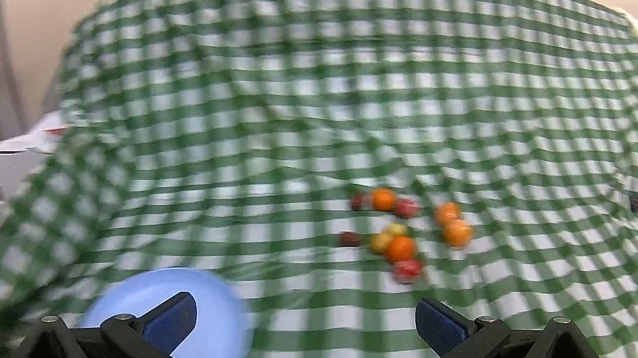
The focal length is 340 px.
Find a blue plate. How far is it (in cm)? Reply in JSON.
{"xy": [215, 350], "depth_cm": 31.8}
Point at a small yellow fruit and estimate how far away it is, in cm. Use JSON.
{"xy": [380, 240], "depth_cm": 42.9}
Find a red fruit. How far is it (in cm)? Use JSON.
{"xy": [405, 270], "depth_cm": 38.2}
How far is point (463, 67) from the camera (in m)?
0.60
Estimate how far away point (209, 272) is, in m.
0.39
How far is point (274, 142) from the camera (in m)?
0.61
